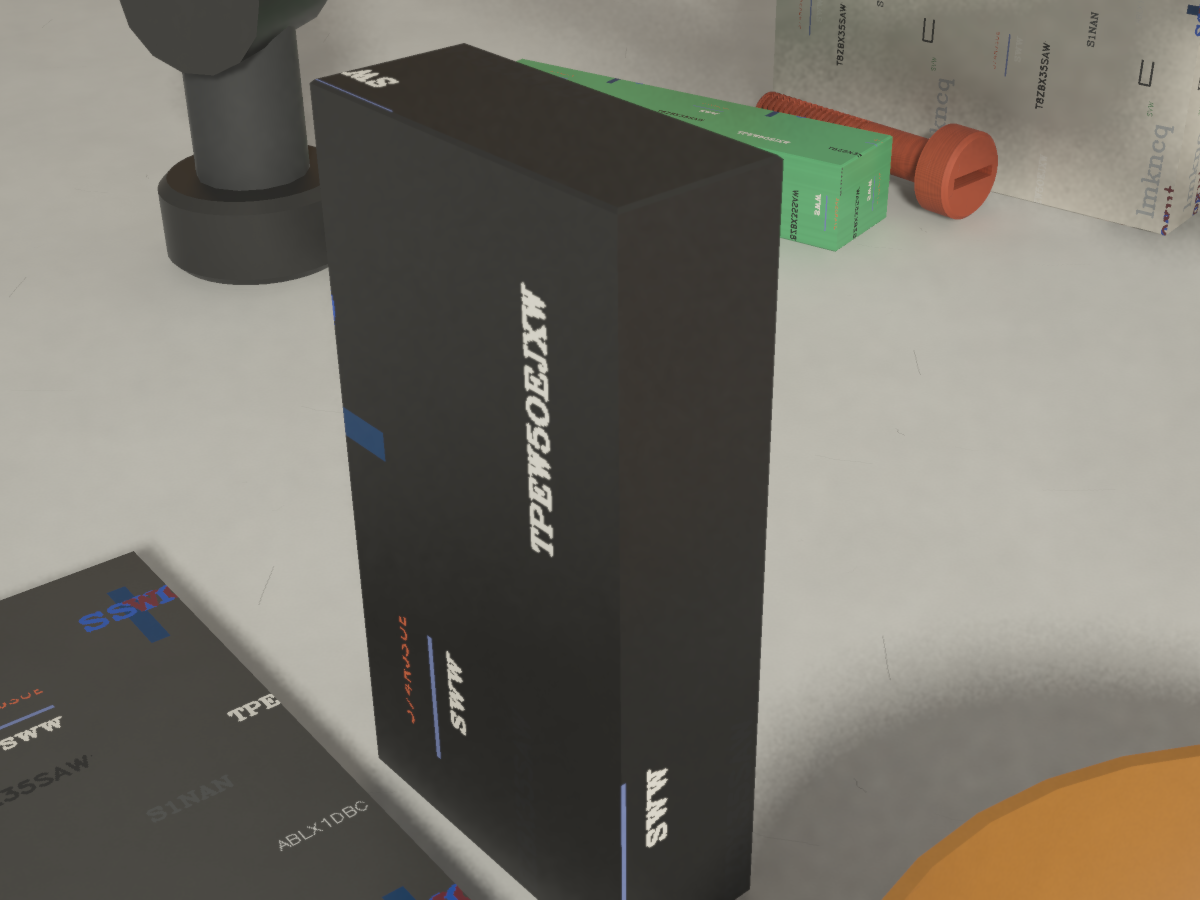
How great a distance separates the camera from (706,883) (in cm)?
35.4

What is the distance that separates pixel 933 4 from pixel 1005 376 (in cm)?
21.3

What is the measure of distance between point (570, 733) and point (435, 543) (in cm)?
5.0

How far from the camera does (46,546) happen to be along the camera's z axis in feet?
1.61

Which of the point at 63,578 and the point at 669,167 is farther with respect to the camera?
the point at 63,578

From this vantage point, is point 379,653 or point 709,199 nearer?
point 709,199

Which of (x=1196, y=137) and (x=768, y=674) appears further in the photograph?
(x=1196, y=137)

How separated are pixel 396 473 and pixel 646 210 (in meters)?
0.11

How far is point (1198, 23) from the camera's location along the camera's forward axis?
641 millimetres

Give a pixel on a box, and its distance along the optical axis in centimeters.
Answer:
(557, 461), 29.8 centimeters

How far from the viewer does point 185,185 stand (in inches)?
25.66

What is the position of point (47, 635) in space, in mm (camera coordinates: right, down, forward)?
(-143, 48, 426)

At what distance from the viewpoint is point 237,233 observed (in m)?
0.64

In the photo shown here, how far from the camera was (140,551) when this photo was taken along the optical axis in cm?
48.9

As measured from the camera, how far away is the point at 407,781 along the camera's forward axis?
15.66 inches

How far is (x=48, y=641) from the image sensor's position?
1.391ft

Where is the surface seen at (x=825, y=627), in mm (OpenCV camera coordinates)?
(62, 49, 452)

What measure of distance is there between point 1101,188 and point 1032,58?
6.2 cm
